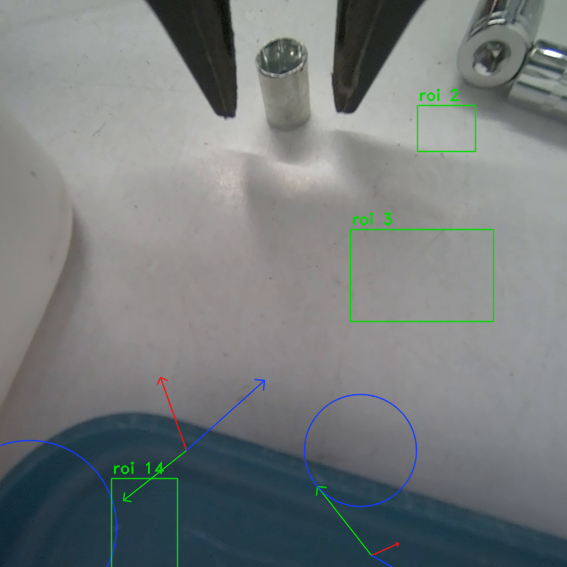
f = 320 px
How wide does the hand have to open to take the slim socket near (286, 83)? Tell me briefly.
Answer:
1.5 centimeters
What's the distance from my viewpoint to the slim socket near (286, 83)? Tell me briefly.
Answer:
About 9.6 centimeters from the camera.
